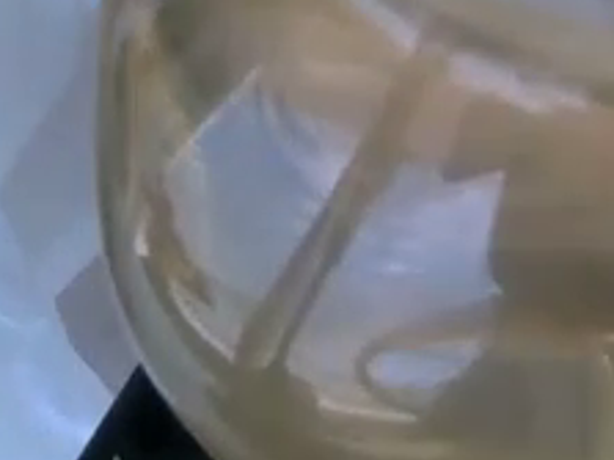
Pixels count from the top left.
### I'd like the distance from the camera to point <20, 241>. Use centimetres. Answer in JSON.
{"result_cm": 21.1}

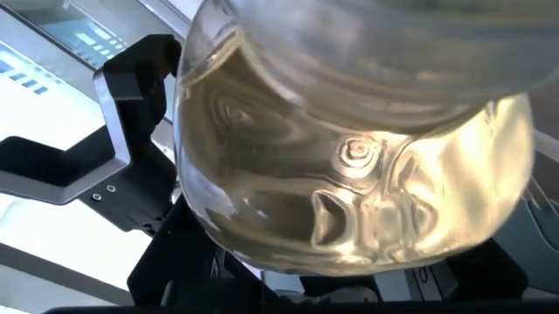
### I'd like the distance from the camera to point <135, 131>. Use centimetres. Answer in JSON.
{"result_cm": 24.0}

